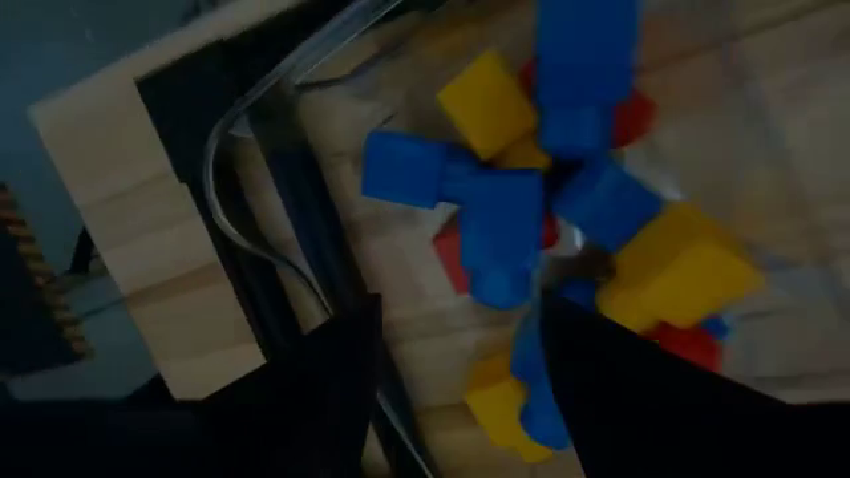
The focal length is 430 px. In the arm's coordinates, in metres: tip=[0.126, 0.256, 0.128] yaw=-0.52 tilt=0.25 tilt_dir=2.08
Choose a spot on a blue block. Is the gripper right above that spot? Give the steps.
Blue block: pixel (606, 203)
Spot straight below the gripper: (489, 255)
Offset right in the image ≈ 0.048 m
Offset up in the image ≈ 0.019 m
Image right, in the arm's axes = (cos(yaw), sin(yaw)) = (cos(-0.52), sin(-0.52)) = (0.868, -0.497)
Image up, in the arm's axes = (-sin(yaw), cos(yaw)) = (0.497, 0.868)
Move = offset right × image right + offset up × image up = 0.048 × (0.868, -0.497) + 0.019 × (0.497, 0.868) = (0.051, -0.007) m
New position = tip + move = (0.126, 0.256) + (0.051, -0.007) = (0.177, 0.249) m
Length of the move = √(0.051² + (-0.007)²) = 0.051 m
Lined up (within 0.02 m)? 0.051 ≥ 0.02, so no
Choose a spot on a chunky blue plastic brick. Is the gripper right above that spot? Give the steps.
Chunky blue plastic brick: pixel (417, 170)
Spot straight below the gripper: (489, 255)
Offset right in the image ≈ -0.033 m
Offset up in the image ≈ 0.033 m
Image right, in the arm's axes = (cos(yaw), sin(yaw)) = (cos(-0.52), sin(-0.52)) = (0.868, -0.497)
Image up, in the arm's axes = (-sin(yaw), cos(yaw)) = (0.497, 0.868)
Move = offset right × image right + offset up × image up = -0.033 × (0.868, -0.497) + 0.033 × (0.497, 0.868) = (-0.012, 0.045) m
New position = tip + move = (0.126, 0.256) + (-0.012, 0.045) = (0.114, 0.301) m
Length of the move = √((-0.012)² + 0.045²) = 0.047 m
Lined up (within 0.02 m)? 0.047 ≥ 0.02, so no
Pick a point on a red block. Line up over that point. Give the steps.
Red block: pixel (692, 344)
Spot straight below the gripper: (489, 255)
Offset right in the image ≈ 0.084 m
Offset up in the image ≈ -0.037 m
Image right, in the arm's axes = (cos(yaw), sin(yaw)) = (cos(-0.52), sin(-0.52)) = (0.868, -0.497)
Image up, in the arm's axes = (-sin(yaw), cos(yaw)) = (0.497, 0.868)
Move = offset right × image right + offset up × image up = 0.084 × (0.868, -0.497) + (-0.037) × (0.497, 0.868) = (0.055, -0.074) m
New position = tip + move = (0.126, 0.256) + (0.055, -0.074) = (0.181, 0.182) m
Length of the move = √(0.055² + (-0.074)²) = 0.092 m
Lined up to begin with (within 0.02 m)? 0.092 ≥ 0.02, so no
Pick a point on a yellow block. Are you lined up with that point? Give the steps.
Yellow block: pixel (488, 106)
Spot straight below the gripper: (489, 255)
Offset right in the image ≈ -0.004 m
Offset up in the image ≈ 0.060 m
Image right, in the arm's axes = (cos(yaw), sin(yaw)) = (cos(-0.52), sin(-0.52)) = (0.868, -0.497)
Image up, in the arm's axes = (-sin(yaw), cos(yaw)) = (0.497, 0.868)
Move = offset right × image right + offset up × image up = -0.004 × (0.868, -0.497) + 0.060 × (0.497, 0.868) = (0.026, 0.054) m
New position = tip + move = (0.126, 0.256) + (0.026, 0.054) = (0.152, 0.310) m
Length of the move = √(0.026² + 0.054²) = 0.060 m
Lined up (within 0.02 m)? 0.060 ≥ 0.02, so no
